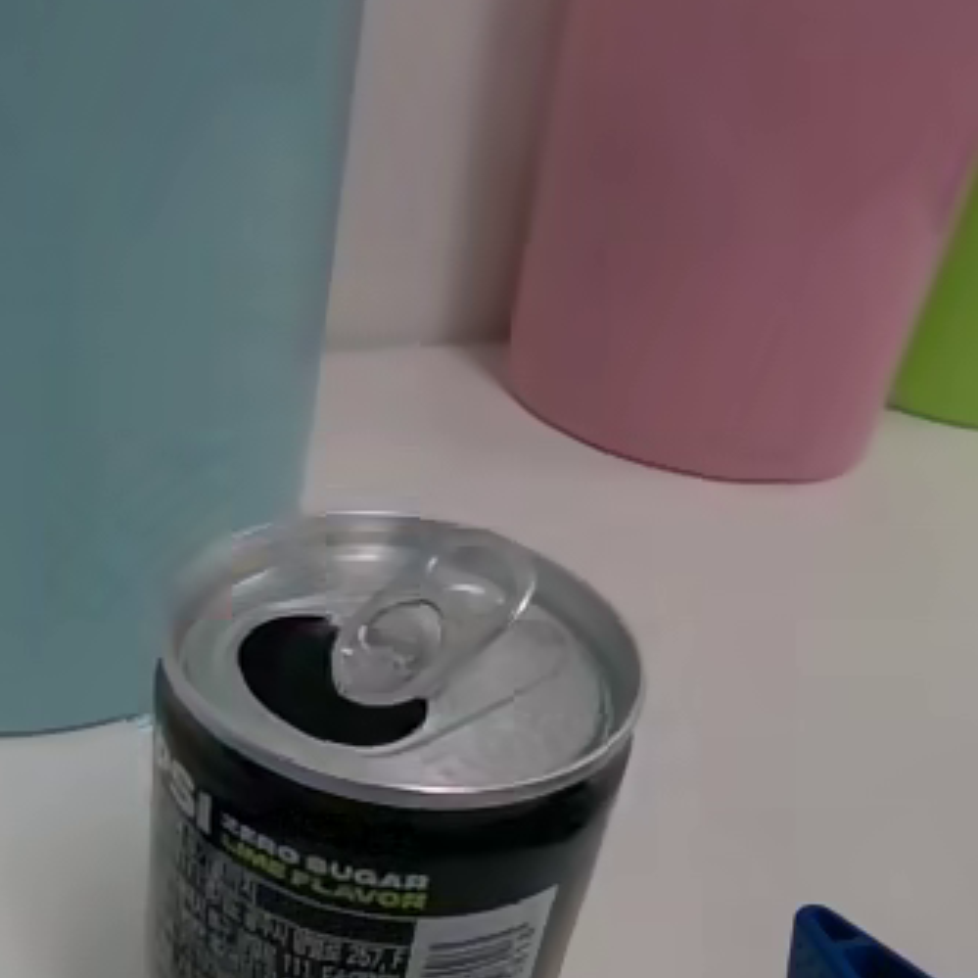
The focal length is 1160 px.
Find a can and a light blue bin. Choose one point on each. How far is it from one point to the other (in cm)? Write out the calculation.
Can: pixel (380, 817), depth ≈ 10.7 cm
Light blue bin: pixel (7, 133), depth ≈ 18.9 cm
Difference across the image ≈ 11.6 cm
Depth difference = 18.9 - 10.7 = 8.2 cm
Straight-line distance = √(difference across the image² + depth difference²) = √(11.6² + 8.2²) = 14.2 cm
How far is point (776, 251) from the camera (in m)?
0.379
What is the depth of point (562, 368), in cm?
43.7
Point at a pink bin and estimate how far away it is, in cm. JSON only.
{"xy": [797, 10], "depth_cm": 34.2}
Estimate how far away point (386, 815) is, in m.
0.107
